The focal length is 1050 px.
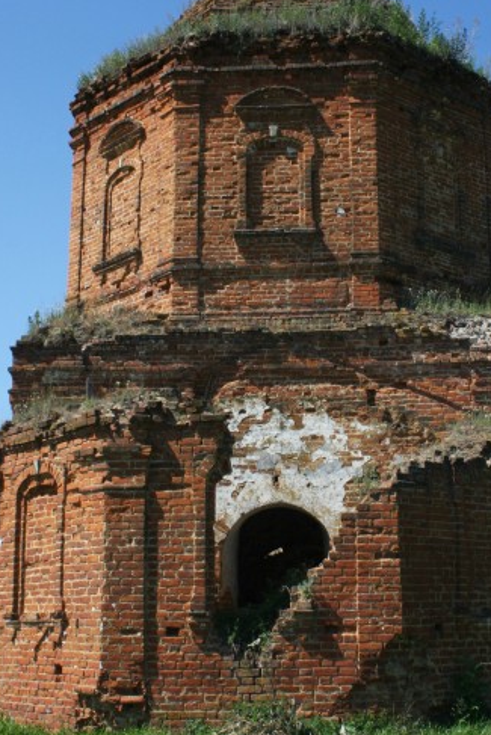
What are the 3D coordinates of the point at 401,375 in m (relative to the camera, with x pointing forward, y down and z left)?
(11.45, 0.08, -1.70)

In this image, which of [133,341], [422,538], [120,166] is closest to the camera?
[422,538]

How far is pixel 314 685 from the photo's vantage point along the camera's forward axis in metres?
9.42

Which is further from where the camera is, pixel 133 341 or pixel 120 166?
pixel 120 166

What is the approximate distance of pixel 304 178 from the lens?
12.6 metres

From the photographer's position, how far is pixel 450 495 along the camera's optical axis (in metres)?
10.2

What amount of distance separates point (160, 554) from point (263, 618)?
1.14 meters

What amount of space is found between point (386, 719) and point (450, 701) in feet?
2.75

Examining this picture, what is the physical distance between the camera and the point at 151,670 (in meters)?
9.60

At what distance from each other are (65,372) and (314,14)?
217 inches

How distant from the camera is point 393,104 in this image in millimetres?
12911

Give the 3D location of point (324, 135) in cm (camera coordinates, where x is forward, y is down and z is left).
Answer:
(1270, -284, -96)

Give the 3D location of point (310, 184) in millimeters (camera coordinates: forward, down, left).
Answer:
(12560, -2205, -783)

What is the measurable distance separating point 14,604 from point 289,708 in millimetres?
3397

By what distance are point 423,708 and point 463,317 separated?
14.1ft

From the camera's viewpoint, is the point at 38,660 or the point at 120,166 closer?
the point at 38,660

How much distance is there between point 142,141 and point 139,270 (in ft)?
5.91

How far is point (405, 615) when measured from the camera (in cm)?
960

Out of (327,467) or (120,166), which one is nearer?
(327,467)

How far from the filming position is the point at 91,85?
47.0 ft

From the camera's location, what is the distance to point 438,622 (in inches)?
391

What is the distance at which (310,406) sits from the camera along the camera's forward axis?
11.0 m

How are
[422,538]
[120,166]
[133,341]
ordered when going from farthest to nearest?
[120,166] → [133,341] → [422,538]
